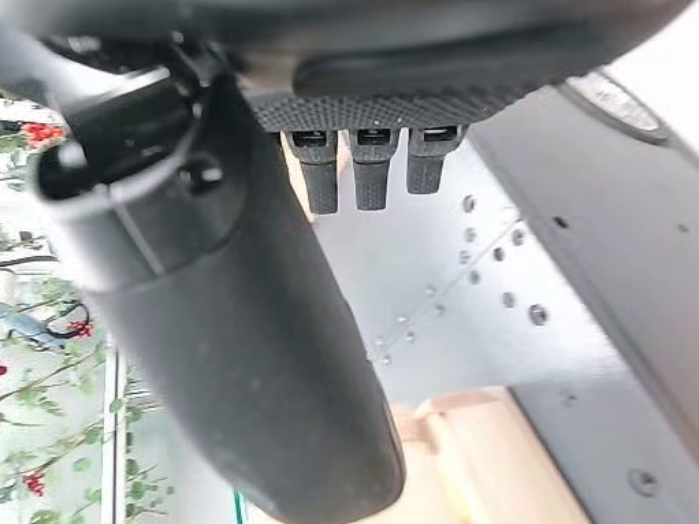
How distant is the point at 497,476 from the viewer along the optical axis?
25.3cm

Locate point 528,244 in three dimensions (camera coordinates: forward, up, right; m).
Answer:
(0.294, 0.013, 0.122)

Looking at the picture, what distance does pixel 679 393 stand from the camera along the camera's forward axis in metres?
0.258

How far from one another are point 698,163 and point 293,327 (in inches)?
26.37

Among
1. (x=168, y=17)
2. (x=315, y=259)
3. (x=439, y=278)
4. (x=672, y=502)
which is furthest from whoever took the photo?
(x=439, y=278)

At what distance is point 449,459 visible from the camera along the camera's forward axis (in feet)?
0.836

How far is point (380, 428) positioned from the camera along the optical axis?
3.54 inches

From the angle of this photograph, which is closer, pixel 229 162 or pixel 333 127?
pixel 229 162

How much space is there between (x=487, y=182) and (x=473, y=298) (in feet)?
0.293

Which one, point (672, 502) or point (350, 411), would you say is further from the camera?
point (672, 502)

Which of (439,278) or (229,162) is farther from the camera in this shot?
(439,278)

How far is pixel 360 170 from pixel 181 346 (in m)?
0.102

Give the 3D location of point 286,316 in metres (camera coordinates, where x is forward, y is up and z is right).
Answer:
(0.067, -0.009, -0.011)

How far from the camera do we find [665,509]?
20.9cm

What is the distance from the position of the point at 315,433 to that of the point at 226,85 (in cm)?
6.0

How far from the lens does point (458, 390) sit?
323mm

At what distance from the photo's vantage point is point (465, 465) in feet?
0.832

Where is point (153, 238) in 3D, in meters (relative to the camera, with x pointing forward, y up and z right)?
(0.053, 0.003, -0.026)

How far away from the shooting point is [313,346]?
0.236 feet

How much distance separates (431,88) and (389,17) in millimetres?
17

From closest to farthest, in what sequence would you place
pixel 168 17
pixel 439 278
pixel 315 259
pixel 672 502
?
pixel 168 17
pixel 315 259
pixel 672 502
pixel 439 278

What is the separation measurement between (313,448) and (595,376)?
0.220m

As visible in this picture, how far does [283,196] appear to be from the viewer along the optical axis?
0.219 ft
